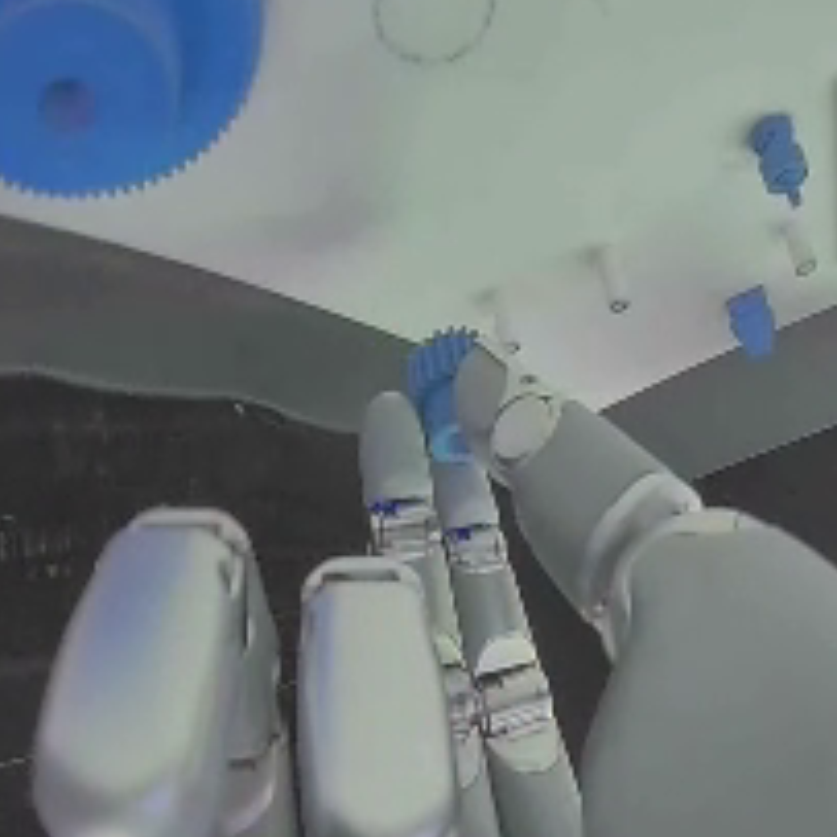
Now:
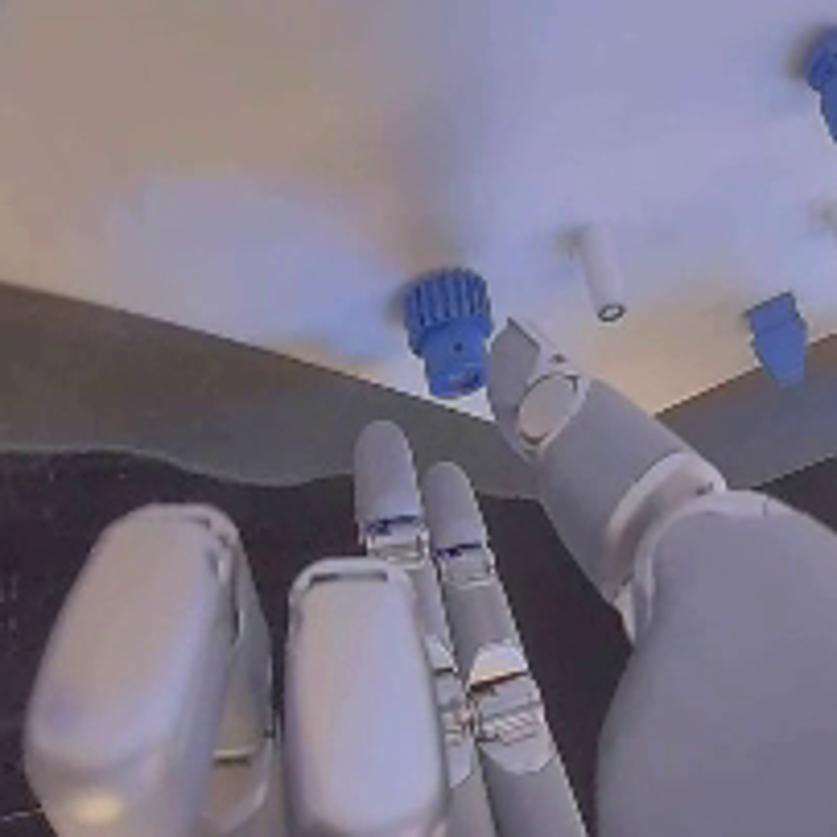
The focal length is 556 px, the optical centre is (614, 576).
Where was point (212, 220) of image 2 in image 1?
[347, 241]
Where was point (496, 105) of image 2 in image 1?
[542, 175]
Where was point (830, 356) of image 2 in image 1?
[798, 338]
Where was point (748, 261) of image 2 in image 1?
[723, 264]
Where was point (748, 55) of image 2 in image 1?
[708, 137]
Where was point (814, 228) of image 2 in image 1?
[772, 239]
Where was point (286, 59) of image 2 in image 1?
[416, 150]
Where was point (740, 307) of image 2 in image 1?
[720, 298]
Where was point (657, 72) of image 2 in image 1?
[646, 151]
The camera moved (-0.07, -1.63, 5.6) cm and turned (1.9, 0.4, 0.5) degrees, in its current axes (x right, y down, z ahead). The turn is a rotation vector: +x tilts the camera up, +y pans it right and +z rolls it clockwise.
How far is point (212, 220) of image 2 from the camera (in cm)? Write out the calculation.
Match in image 1: (347, 241)
Lens distortion: too large to triangulate
Depth ≈ 7.9 cm
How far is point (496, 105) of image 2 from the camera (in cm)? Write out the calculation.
Match in image 1: (542, 175)
Lens distortion: too large to triangulate
Depth ≈ 8.5 cm
